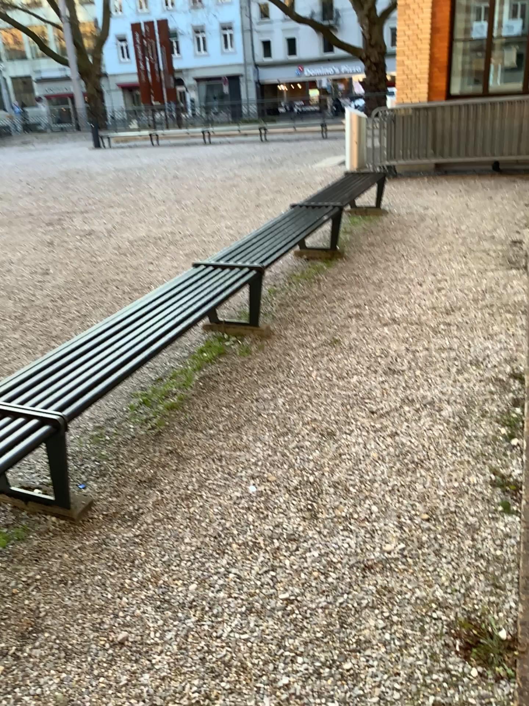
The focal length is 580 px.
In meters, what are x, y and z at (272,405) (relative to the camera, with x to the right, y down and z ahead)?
(0.05, 0.32, 3.12)

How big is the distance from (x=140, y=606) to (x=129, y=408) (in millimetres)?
1385

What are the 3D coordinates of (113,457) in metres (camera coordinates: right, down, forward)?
(-0.72, 0.54, 2.79)

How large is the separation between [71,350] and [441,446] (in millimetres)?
1770

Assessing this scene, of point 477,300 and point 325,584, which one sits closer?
point 325,584

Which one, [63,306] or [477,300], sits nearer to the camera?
[477,300]

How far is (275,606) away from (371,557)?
1.32ft

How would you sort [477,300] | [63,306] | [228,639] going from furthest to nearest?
[63,306] → [477,300] → [228,639]

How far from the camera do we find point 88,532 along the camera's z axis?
91.7 inches

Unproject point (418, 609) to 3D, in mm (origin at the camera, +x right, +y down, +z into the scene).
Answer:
(500, 849, 1872)

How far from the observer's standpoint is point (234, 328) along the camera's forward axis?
4.19m

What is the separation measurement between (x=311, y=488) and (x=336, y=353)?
1334 mm

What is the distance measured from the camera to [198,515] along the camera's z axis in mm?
2357

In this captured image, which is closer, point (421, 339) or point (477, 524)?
point (477, 524)

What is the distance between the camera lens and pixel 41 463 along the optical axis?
2729mm

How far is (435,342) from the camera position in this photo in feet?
12.1

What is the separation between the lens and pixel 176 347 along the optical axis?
3920 millimetres

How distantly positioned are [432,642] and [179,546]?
95 cm

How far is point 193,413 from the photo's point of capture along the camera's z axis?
3.12 meters

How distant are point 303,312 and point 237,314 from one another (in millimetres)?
515

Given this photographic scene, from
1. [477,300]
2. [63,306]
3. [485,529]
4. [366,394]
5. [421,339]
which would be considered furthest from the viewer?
[63,306]

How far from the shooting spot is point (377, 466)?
8.42 feet

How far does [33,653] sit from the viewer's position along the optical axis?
1.82 m
